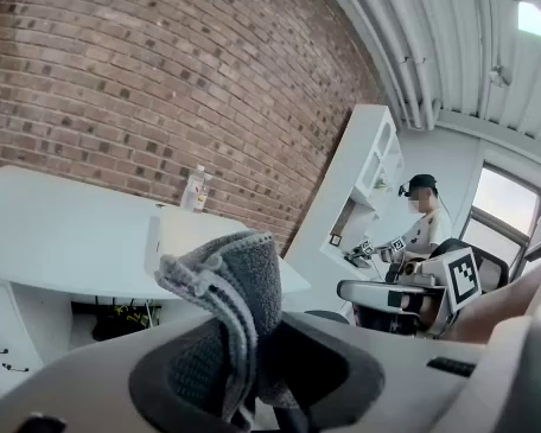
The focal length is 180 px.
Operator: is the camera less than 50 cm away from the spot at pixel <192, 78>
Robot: no
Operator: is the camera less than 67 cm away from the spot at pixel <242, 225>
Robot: no
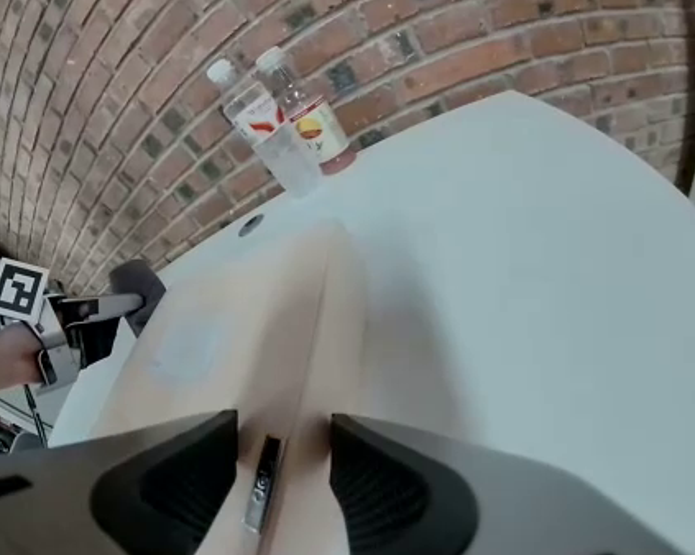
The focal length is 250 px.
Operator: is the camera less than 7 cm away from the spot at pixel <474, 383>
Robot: no
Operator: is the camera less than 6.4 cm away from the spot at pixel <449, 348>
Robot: no
